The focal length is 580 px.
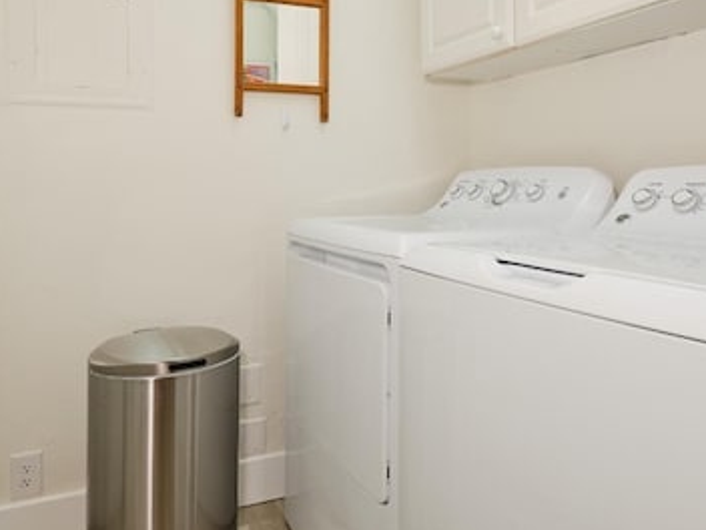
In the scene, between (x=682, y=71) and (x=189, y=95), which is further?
(x=189, y=95)

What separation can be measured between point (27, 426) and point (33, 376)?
0.15m

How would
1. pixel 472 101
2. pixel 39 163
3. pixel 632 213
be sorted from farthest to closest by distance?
pixel 472 101
pixel 39 163
pixel 632 213

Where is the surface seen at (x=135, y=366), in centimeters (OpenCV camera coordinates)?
(-53, 24, 141)

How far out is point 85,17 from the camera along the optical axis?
1.69 metres

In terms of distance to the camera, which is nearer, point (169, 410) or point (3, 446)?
point (169, 410)

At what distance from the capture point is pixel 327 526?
1541 millimetres

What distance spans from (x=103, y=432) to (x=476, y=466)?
37.0 inches

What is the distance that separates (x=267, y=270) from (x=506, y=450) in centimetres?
123

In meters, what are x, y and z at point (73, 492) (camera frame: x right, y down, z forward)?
(-0.85, 0.68, 1.80)

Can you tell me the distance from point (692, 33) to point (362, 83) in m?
1.04

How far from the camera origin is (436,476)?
1.09 m

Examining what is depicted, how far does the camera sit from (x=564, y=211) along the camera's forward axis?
157cm

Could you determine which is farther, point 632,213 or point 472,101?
point 472,101

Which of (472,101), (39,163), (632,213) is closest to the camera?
(632,213)

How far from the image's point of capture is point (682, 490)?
0.67 meters

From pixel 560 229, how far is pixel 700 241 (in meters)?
0.38

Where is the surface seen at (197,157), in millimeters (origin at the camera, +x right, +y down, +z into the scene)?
(-508, -354, 1868)

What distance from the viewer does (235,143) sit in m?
1.91

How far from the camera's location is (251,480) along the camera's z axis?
203 centimetres

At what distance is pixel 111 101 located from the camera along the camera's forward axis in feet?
5.71

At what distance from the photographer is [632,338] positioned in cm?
72

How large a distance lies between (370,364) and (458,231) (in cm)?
37
